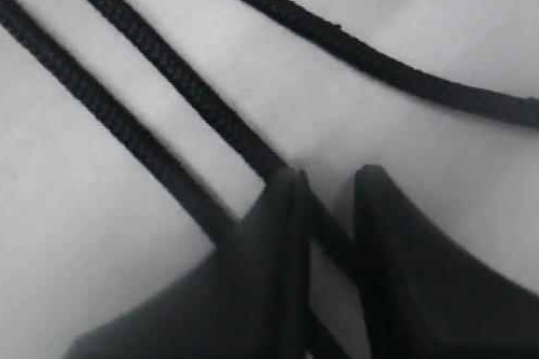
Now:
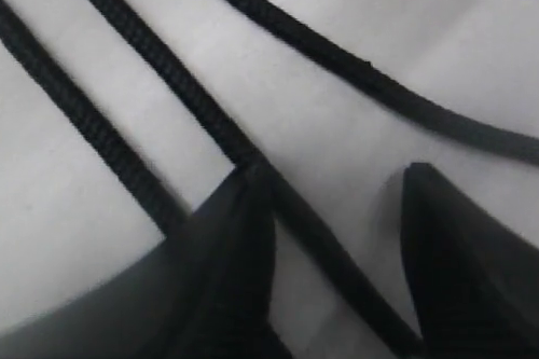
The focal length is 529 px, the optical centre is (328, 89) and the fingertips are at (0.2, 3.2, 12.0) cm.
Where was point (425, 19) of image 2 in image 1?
out of view
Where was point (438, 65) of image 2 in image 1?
[410, 24]
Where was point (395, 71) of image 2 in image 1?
[366, 33]
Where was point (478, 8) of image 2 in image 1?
out of view
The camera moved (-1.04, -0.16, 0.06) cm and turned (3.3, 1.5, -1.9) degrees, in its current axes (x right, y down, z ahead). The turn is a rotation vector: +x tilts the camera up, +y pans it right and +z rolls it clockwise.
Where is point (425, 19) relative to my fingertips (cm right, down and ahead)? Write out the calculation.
Match in image 1: out of view, so can't triangulate
Depth by eye ≈ 13.3 cm
Right of the camera = (x − centre x) × depth / focal length = (425 − 328) × 13.3 / 529 = 2.4 cm
Down from the camera = (y − centre y) × depth / focal length = (19 − 89) × 13.3 / 529 = -1.8 cm
From the fingertips = (right, down, depth) − fingertips = (2.4, -1.8, 13.3) − (0.2, 3.2, 12.0) = (2.2, -5.0, 1.3) cm
Between the fingers? no
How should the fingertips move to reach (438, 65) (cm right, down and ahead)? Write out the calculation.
Match in image 1: (410, 24)
Lens distortion: small
Corrected for the turn = (410, 24) rotated by (-3.3, -1.5, 1.9) degrees = (397, 57)
Parallax in x = 397 − 438 = -41 px
Pixels from centre = 397 − 328 = 69 px
Depth = (focal length × move right − pixels from centre × move ahead) / parallax = (529 × (-1.04) − 69 × 0.06) / (-41) = (-550.16 − 4.14) / (-41) = -554.3 / (-41) = 13.5 cm
Right of the camera = (x − centre x) × depth / focal length = (438 − 328) × 13.5 / 529 = 2.8 cm
Down from the camera = (y − centre y) × depth / focal length = (65 − 89) × 13.5 / 529 = -0.6 cm
From the fingertips = (right, down, depth) − fingertips = (2.8, -0.6, 13.5) − (0.2, 3.2, 12.0) = (2.6, -3.8, 1.5) cm
Between the fingers? no
